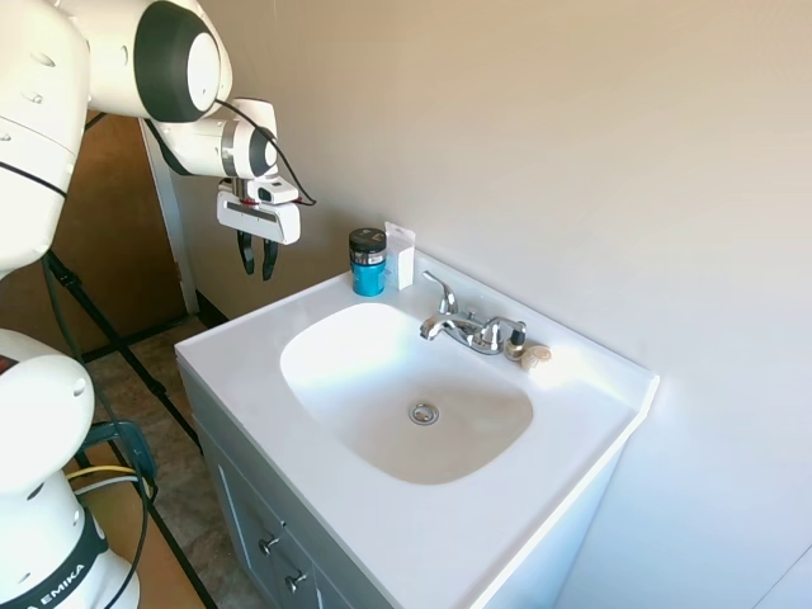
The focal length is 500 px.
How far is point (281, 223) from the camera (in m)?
0.939
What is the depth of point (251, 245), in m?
1.040
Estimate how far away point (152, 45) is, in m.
0.417
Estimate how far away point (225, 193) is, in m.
1.003
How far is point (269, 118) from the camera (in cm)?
90.1
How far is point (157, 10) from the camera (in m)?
0.422
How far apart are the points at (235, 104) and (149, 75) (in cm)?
48.4
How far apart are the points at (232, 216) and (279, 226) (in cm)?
13.2
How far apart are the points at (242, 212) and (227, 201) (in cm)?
4.8
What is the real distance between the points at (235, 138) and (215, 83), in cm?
35.9
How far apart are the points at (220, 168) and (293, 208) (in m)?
0.160
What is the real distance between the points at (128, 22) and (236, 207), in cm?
59.7
